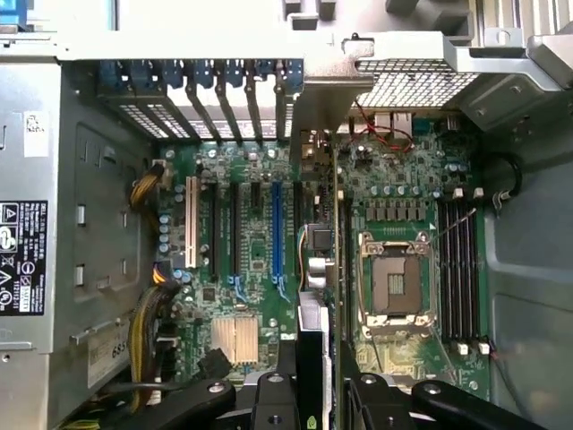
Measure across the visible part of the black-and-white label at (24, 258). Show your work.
Actual size ≈ 6.4 cm
Edge pixels: (24, 200), (24, 315)
Size in the image = 315 - 200 = 115 px
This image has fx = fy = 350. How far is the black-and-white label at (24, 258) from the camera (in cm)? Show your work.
Distance = focal length * actual size / size in the image = 350 * 6.4 / 115 = 19.5 cm
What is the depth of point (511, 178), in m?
0.311
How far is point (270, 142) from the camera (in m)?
0.353
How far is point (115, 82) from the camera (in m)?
0.231
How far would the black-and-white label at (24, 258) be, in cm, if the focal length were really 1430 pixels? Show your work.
Distance = focal length * actual size / size in the image = 1430 * 6.4 / 115 = 79.6 cm
